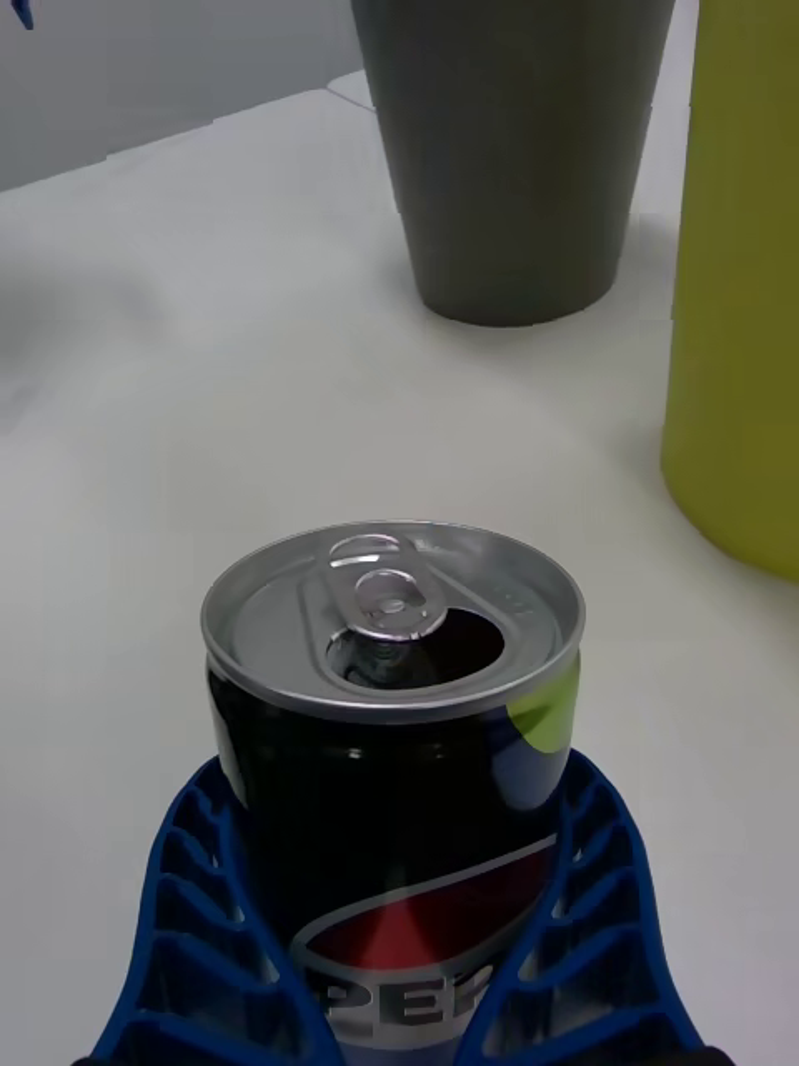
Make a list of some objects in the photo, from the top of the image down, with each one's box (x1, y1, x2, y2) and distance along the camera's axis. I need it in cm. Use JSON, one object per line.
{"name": "gray cup", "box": [353, 0, 674, 326], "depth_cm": 36.1}
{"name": "yellow-green cylindrical container", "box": [663, 0, 799, 580], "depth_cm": 27.2}

